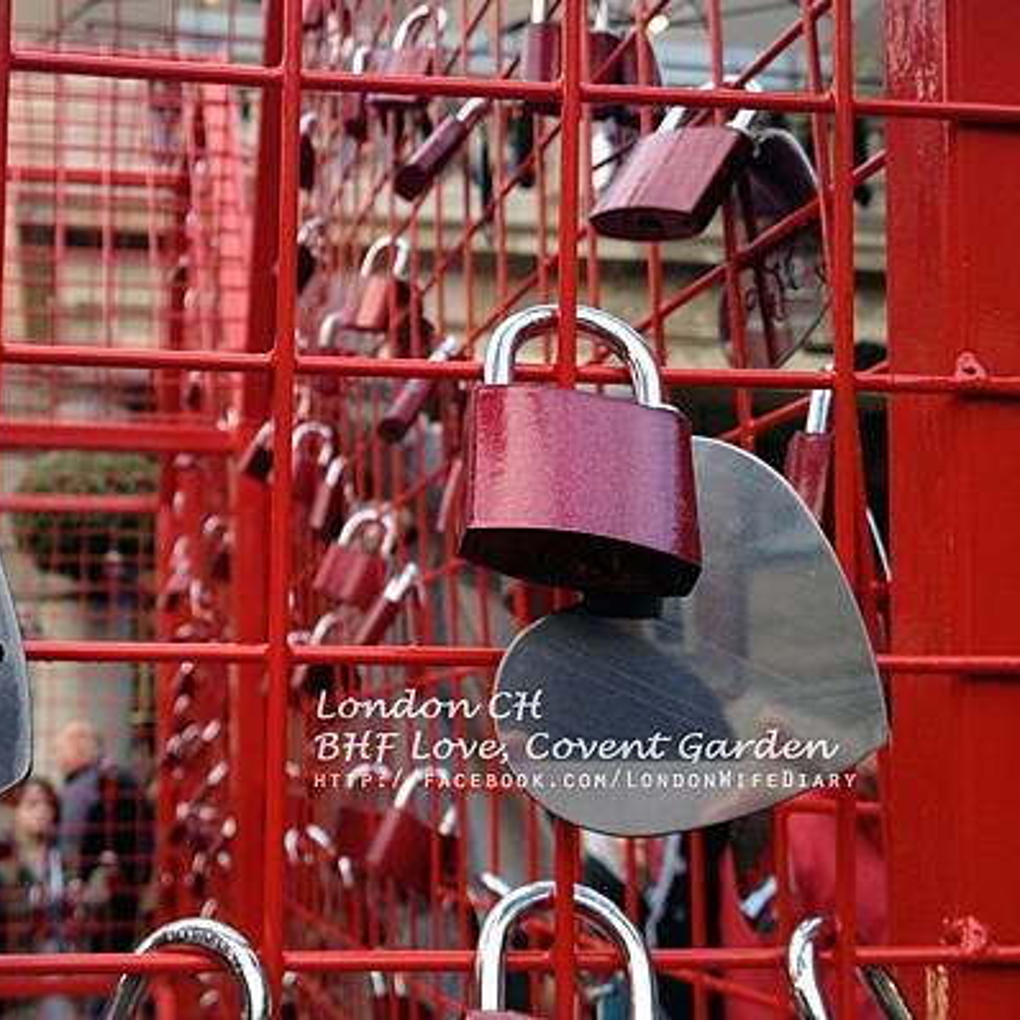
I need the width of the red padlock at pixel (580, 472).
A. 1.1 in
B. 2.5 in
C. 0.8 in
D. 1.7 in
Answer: D.
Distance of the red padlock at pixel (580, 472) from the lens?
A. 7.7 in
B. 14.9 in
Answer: B.
